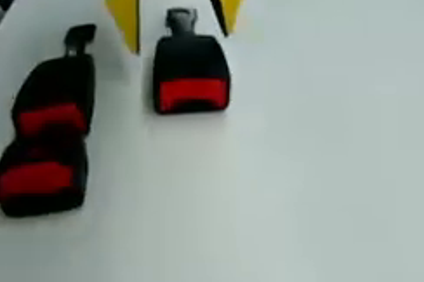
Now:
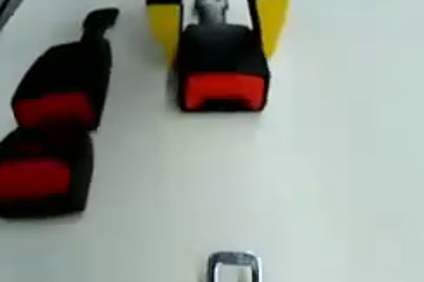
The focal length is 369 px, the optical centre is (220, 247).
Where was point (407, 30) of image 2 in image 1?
[362, 27]
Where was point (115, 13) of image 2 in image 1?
[93, 28]
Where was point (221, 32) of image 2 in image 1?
[191, 42]
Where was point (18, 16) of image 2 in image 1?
[0, 29]
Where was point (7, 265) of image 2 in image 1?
[16, 257]
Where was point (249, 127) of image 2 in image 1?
[217, 125]
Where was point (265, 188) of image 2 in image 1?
[235, 177]
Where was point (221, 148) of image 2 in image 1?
[196, 145]
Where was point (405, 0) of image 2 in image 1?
out of view
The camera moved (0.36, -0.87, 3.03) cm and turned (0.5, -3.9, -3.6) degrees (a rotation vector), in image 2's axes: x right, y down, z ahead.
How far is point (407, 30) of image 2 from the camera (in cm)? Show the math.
In image 1: (362, 27)
Lens distortion: too large to triangulate
Depth by eye ≈ 28.5 cm
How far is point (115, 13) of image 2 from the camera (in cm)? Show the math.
In image 1: (93, 28)
Lens distortion: too large to triangulate
Depth by eye ≈ 25.4 cm
